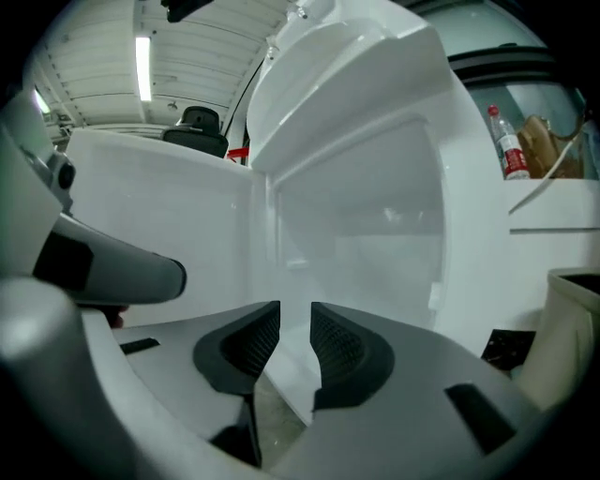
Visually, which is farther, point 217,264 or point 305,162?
point 217,264

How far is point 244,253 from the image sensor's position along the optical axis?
0.755ft

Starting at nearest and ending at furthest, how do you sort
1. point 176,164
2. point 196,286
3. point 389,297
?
point 176,164
point 196,286
point 389,297

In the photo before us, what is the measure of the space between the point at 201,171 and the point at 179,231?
92 mm

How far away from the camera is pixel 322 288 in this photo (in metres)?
0.301

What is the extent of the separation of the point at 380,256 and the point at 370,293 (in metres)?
0.079

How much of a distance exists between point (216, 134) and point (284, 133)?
1.136 metres

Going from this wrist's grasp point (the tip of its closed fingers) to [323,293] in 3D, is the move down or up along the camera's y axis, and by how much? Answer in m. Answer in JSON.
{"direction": "down", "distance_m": 0.080}

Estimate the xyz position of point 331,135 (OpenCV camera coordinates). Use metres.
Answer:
(0.035, -0.107, 0.131)

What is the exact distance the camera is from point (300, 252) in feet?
0.868

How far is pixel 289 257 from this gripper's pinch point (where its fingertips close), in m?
0.145

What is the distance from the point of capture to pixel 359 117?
10.4 centimetres

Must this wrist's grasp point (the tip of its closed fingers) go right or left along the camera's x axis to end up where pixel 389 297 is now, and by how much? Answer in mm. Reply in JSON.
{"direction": "right", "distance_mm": 176}

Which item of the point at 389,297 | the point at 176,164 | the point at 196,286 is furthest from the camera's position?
the point at 389,297

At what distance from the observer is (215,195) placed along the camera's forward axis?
0.199 metres

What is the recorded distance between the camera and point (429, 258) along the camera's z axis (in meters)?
0.174

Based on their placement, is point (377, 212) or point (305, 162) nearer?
point (305, 162)

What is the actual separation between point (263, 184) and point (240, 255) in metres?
0.132

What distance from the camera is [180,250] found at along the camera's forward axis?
6.67 inches

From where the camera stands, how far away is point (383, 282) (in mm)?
237

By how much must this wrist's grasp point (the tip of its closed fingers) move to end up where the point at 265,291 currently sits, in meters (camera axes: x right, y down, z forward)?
(-0.053, 0.048, 0.137)

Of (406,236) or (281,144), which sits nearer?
(281,144)

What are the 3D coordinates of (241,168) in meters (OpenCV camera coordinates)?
(-0.094, -0.110, 0.209)

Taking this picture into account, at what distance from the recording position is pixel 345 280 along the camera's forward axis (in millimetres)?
302

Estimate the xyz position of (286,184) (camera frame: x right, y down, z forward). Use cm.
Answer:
(-2.1, -8.5, 22.5)

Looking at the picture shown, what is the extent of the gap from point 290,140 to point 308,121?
1.49 inches

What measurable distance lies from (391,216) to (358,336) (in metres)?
0.233
